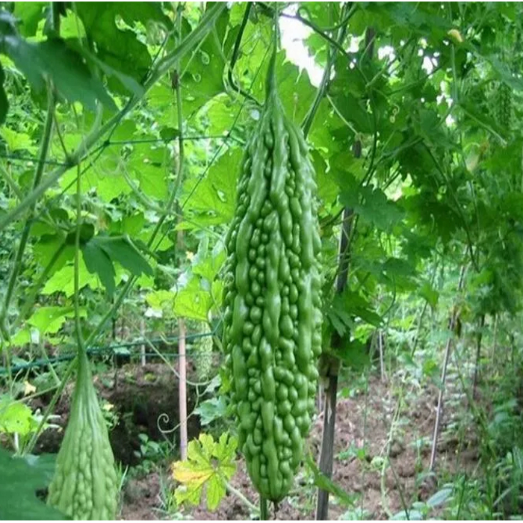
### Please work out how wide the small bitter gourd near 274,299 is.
6.1 cm.

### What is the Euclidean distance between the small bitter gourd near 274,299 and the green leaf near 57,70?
20.7 cm.

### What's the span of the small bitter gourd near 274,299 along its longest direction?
29.2 cm.

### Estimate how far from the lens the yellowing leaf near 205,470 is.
119.7 cm.

